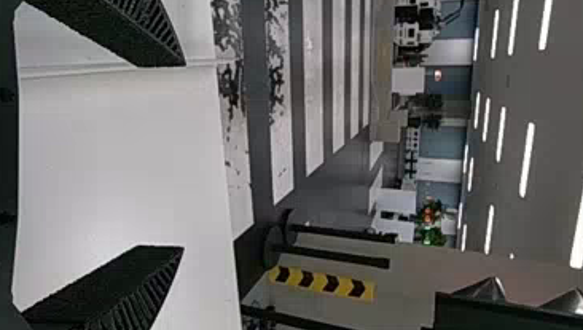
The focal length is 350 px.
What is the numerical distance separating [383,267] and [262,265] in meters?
0.870

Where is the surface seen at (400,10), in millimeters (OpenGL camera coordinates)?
(2652, 3761, -8148)

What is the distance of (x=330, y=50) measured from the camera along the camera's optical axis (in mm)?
3744

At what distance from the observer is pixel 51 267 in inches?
13.92

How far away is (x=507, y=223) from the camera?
654.2 cm

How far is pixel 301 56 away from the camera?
9.804 feet

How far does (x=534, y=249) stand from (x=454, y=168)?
9962mm

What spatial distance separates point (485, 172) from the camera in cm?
928.9

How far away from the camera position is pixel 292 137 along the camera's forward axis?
115.11 inches

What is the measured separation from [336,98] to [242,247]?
8.182 ft

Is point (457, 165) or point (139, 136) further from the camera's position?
point (457, 165)

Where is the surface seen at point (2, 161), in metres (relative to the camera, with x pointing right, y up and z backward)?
(-0.103, 0.001, -0.127)

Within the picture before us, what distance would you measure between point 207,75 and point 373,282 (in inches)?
88.12

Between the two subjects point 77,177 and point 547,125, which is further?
point 547,125

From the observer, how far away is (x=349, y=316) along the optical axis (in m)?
2.516

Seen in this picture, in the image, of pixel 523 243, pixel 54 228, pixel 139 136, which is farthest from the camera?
pixel 523 243

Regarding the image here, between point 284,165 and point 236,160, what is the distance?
29.06 inches

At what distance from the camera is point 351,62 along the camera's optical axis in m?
4.691

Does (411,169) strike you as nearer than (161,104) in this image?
No

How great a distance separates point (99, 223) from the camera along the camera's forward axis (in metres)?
0.398

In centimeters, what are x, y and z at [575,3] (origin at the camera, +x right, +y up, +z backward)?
(349.9, 198.4, -400.3)

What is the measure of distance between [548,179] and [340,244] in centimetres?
339.5

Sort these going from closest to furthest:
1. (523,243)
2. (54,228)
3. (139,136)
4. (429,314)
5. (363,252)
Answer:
(54,228), (139,136), (429,314), (363,252), (523,243)
